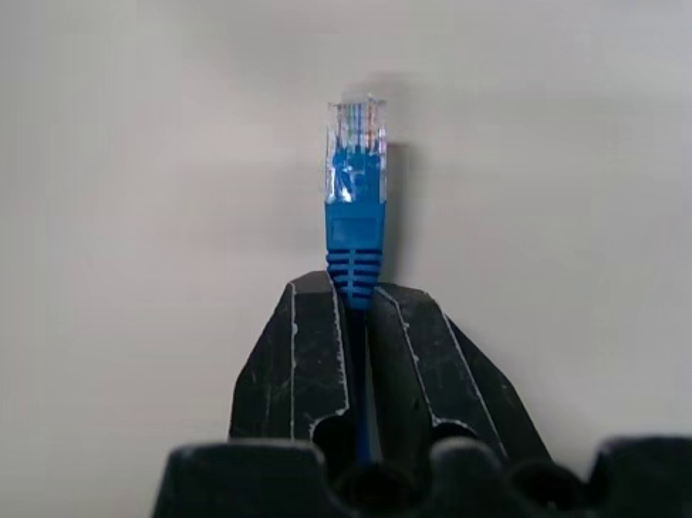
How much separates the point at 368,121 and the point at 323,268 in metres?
0.031

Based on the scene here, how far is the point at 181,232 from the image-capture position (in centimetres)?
11.0

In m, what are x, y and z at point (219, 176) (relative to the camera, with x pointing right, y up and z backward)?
(-0.025, 0.016, -0.113)

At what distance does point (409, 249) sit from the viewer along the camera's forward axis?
0.354ft

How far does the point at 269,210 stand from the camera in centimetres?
10.9

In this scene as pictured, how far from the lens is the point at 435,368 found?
3.11 inches

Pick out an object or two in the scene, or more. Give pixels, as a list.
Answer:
- blue cable (355, 213)

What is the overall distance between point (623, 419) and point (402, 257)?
0.159 feet

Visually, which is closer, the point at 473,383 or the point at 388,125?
the point at 473,383

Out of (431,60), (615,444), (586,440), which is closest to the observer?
(615,444)

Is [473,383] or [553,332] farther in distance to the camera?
[553,332]

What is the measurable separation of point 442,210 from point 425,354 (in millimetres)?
36

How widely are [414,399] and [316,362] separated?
0.014 meters

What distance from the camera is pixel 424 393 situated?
7.0 cm

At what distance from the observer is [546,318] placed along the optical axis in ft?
0.346

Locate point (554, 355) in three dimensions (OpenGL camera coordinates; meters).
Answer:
(0.037, -0.017, -0.102)

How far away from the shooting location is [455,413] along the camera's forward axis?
0.066 meters

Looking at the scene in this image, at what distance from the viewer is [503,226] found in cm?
11.1
